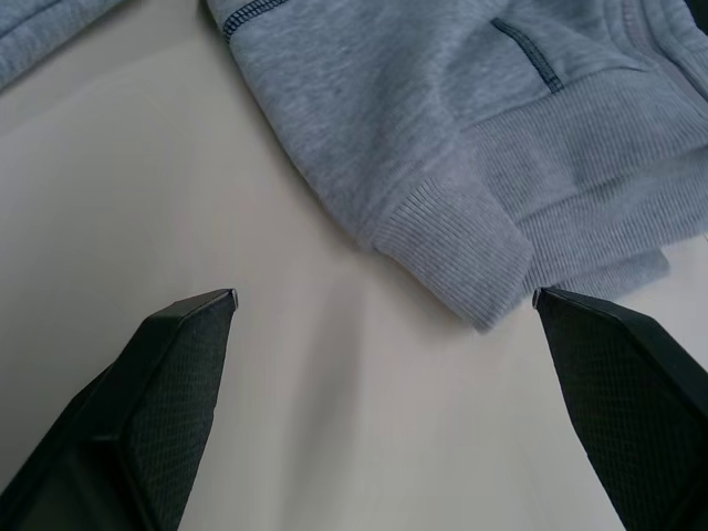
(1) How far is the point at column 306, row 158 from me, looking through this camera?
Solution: 14.5 cm.
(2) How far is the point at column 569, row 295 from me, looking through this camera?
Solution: 9.3 cm.
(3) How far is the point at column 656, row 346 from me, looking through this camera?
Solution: 6.6 cm.
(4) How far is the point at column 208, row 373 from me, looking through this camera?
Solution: 8.5 cm.
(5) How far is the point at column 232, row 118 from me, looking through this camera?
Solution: 16.2 cm.
